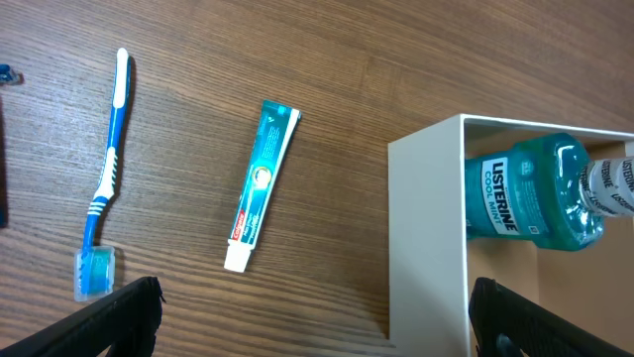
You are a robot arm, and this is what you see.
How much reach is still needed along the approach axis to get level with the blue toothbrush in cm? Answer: 10.5
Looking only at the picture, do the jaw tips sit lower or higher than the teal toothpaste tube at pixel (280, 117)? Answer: lower
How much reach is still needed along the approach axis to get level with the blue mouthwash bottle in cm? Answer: 9.9
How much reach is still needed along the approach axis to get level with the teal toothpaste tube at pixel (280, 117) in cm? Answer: 20.0
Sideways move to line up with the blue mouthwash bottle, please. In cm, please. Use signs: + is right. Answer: +13.8
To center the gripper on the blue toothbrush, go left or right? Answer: left
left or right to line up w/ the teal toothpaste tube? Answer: left
